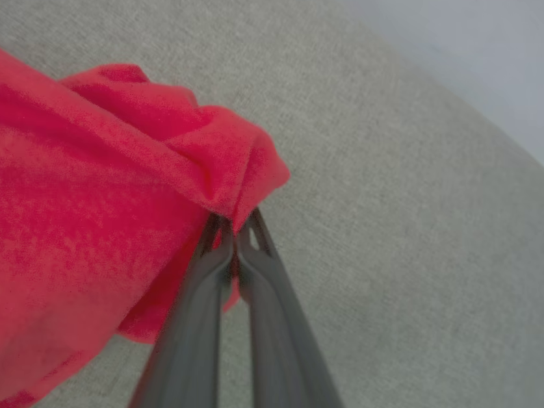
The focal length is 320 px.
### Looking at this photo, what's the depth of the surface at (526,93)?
Close to 39.6 centimetres.

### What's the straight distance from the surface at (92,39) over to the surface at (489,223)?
They're about 26.6 centimetres apart.

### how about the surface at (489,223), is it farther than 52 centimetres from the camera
Nope.

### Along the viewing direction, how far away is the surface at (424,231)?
The camera is 20.5 centimetres from the surface at (424,231).

